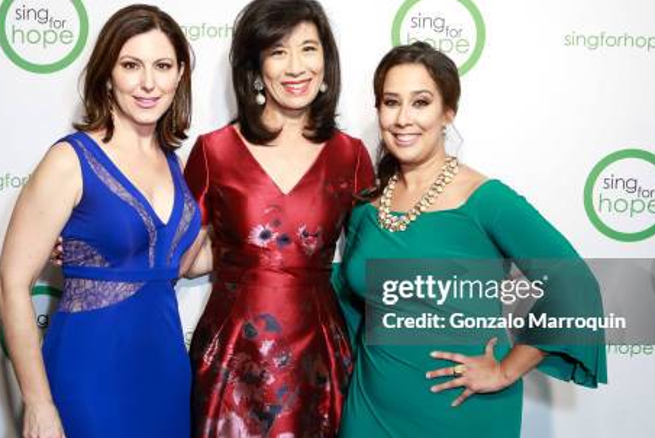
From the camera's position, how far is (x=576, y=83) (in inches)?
93.1

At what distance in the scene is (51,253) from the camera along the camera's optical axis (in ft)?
5.40

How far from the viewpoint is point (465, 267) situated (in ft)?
5.69

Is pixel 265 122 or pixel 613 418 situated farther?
pixel 613 418

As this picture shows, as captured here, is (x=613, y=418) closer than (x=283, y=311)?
No

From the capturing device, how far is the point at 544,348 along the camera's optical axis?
1.76 metres

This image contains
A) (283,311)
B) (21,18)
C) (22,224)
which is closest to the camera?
(22,224)

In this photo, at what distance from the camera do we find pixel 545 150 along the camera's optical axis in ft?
7.79

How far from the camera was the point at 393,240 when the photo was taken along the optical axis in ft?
5.80

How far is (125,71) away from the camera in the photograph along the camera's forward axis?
5.53 feet

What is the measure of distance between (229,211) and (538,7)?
48.2 inches

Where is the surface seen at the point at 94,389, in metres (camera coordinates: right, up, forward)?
(-0.53, -0.39, 1.61)

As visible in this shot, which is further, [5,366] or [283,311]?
[5,366]

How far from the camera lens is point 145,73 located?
5.53 feet

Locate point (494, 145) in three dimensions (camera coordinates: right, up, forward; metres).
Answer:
(0.54, 0.24, 2.36)

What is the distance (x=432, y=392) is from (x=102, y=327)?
31.3 inches

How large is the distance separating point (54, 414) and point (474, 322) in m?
1.00

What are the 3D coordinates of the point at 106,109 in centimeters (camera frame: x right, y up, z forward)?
(-54, 27, 171)

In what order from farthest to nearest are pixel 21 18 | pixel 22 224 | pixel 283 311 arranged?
pixel 21 18 > pixel 283 311 > pixel 22 224

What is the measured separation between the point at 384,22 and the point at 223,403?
50.2 inches

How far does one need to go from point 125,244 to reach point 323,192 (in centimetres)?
57

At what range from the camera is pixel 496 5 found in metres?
2.32

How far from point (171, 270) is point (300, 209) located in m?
0.38
